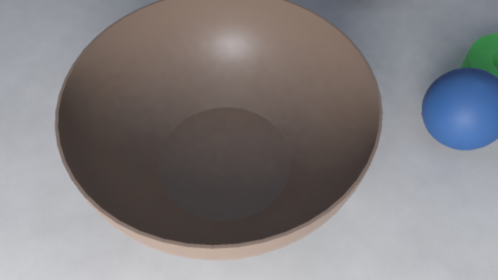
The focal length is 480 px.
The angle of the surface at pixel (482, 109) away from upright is 53 deg.
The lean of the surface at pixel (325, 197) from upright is 39 deg.
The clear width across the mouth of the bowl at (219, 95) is 18.3 centimeters.
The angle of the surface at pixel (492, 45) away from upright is 90 deg.
